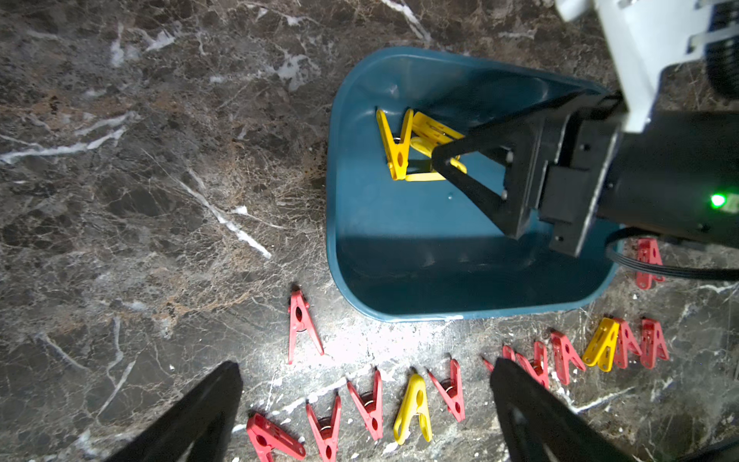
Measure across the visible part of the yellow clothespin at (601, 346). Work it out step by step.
Real size: about 5.0 cm
Edge pixels: (596, 362), (612, 319)
Size in pixels = sqrt((612 - 596)^2 + (362 - 319)^2) = 46 px
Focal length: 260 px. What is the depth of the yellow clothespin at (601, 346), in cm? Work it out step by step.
Depth = focal length * real size / size in pixels = 260 * 5.0 / 46 = 28.3 cm
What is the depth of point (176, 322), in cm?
20.0
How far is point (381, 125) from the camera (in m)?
0.218
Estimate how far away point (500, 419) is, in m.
0.092
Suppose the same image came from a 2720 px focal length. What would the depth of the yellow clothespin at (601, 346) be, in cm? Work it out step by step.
Depth = focal length * real size / size in pixels = 2720 * 5.0 / 46 = 295.7 cm
